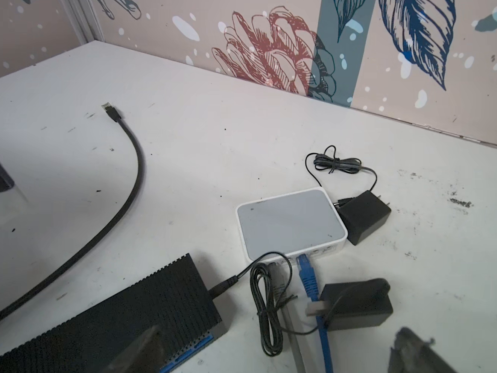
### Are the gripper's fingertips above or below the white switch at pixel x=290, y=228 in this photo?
Below.

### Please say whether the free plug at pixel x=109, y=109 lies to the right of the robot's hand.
No.

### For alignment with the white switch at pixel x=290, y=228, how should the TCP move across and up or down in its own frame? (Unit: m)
0.014 m to the right; 0.054 m down.

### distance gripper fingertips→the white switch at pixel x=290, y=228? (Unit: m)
0.160 m.

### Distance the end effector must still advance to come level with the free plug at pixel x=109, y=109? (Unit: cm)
34.7 cm.

